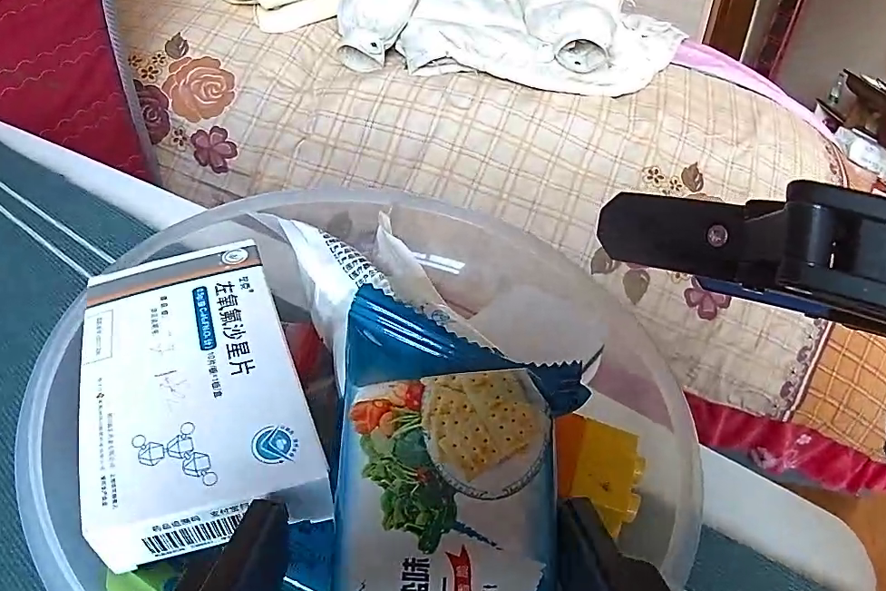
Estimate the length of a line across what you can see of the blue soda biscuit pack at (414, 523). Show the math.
Actual size: about 4.2 cm
Edges: (337, 518), (555, 533)
Size in the image = sqrt((555 - 337)^2 + (533 - 518)^2) = 219 px
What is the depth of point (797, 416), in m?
0.88
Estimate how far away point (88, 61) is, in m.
0.58
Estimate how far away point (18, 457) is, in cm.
13.3
